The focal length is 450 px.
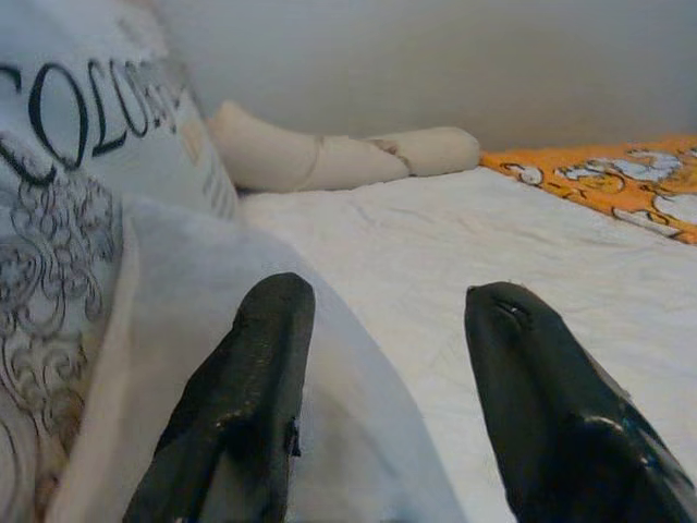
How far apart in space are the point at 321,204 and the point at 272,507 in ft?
2.963

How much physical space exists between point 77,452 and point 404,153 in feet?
3.465

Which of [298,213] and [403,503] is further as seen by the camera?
[298,213]

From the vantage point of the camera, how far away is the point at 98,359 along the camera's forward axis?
0.215 meters

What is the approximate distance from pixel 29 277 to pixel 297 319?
0.556ft

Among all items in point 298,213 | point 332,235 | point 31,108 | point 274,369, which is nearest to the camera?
point 274,369

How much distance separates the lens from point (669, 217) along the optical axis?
843 mm

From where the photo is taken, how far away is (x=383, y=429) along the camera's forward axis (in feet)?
0.578

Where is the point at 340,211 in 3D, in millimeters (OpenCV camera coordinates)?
(-25, -101, 917)

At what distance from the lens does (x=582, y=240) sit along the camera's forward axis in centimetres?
78.4

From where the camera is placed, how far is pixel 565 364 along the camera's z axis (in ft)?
0.224

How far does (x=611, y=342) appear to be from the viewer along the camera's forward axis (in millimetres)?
527

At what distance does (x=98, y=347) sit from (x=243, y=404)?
0.653 ft

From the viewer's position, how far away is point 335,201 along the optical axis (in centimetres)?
97.6

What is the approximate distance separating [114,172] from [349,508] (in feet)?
0.854

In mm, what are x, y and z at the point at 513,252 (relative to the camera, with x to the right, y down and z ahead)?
(273, -15, 753)

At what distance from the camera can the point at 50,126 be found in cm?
23.4

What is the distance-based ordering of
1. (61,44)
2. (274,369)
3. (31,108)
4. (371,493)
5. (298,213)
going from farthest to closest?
(298,213) > (61,44) > (31,108) > (371,493) > (274,369)

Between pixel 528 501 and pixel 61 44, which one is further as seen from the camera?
pixel 61 44

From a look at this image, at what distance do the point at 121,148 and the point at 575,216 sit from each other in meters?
0.826

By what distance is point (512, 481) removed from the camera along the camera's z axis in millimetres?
74

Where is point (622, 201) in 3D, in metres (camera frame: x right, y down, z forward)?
(0.566, -0.126, 0.926)

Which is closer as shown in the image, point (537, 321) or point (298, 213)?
point (537, 321)
